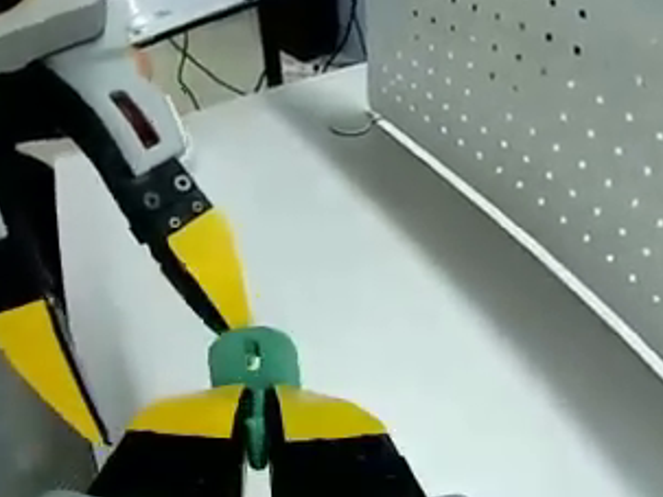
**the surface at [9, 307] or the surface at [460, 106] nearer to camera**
The surface at [9, 307].

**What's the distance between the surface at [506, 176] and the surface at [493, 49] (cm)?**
Roughly 10.9 centimeters.

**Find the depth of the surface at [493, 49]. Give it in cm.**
That's 33.3 centimeters.

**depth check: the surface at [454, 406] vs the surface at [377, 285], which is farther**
The farther one is the surface at [377, 285].

